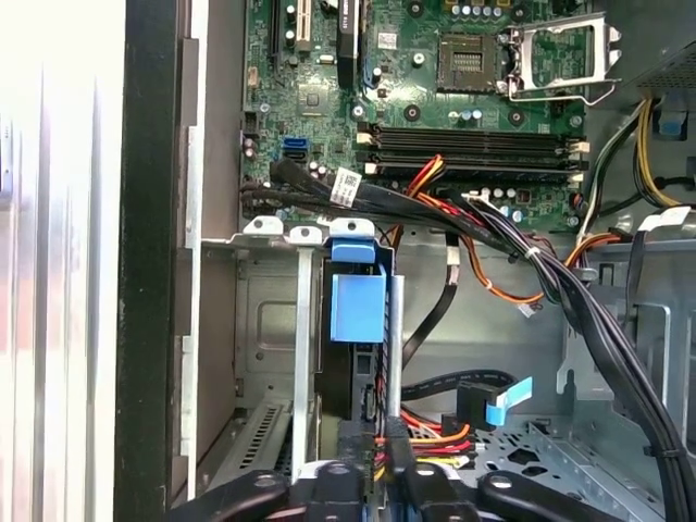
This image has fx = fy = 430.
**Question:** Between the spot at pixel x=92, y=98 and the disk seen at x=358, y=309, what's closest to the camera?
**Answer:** The disk seen at x=358, y=309.

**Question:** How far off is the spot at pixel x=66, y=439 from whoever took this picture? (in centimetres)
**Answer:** 32.5 cm.

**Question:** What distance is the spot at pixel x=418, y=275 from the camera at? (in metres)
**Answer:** 0.324 m.

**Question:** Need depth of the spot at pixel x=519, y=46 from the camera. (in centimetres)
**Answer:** 30.1 cm.

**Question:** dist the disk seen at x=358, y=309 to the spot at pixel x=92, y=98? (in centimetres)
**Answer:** 28.5 cm.

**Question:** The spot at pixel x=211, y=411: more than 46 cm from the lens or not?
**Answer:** No.

